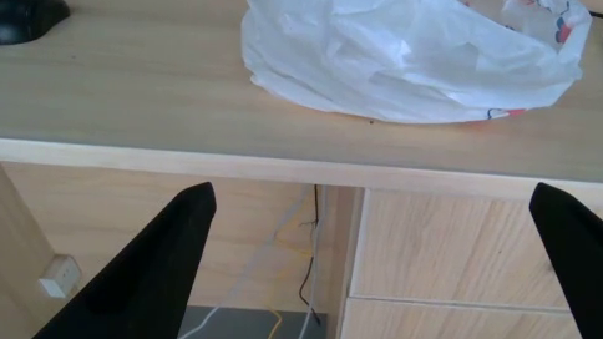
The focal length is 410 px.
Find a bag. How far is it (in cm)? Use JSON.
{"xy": [409, 42], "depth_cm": 22.7}
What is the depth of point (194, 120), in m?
0.294
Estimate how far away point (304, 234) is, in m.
0.970
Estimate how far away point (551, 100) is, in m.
0.280
